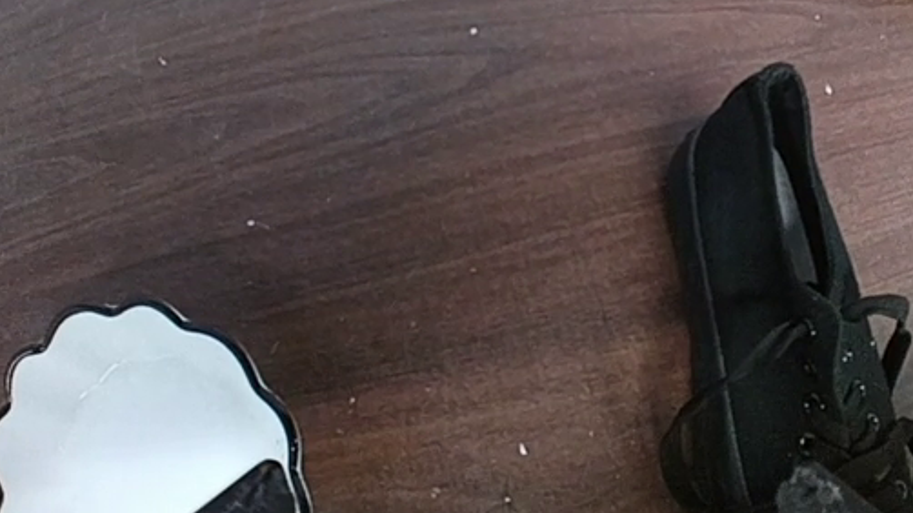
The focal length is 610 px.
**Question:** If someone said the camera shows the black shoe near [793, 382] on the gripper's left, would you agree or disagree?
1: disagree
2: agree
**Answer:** 1

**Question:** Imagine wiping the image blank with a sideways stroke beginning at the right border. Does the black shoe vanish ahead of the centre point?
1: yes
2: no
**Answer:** 1

